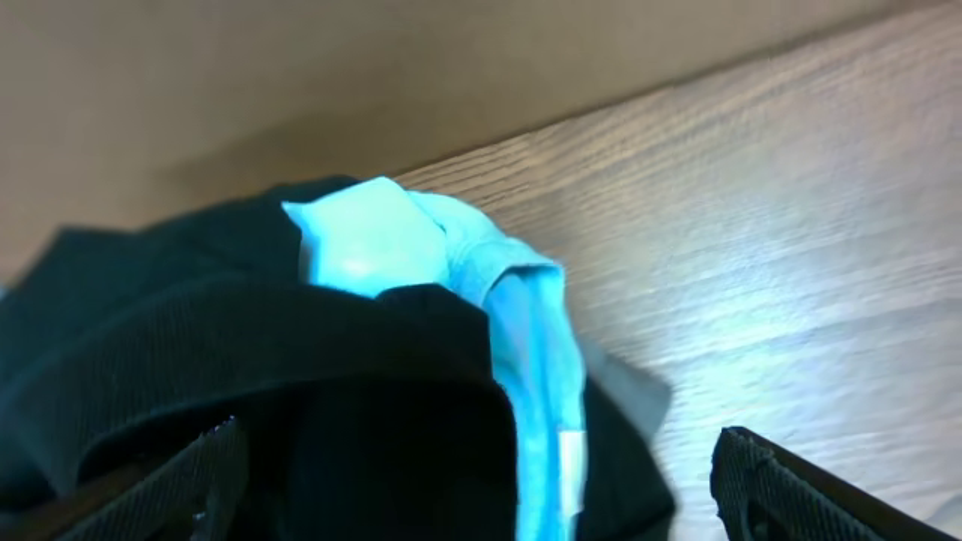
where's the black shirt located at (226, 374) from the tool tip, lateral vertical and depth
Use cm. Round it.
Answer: 5 centimeters left, 1 centimeter up and 1 centimeter forward
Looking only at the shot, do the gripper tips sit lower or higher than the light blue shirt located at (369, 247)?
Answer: lower
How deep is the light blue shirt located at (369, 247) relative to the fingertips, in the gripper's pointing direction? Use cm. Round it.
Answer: around 10 centimeters
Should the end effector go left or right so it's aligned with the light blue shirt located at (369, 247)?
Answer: left
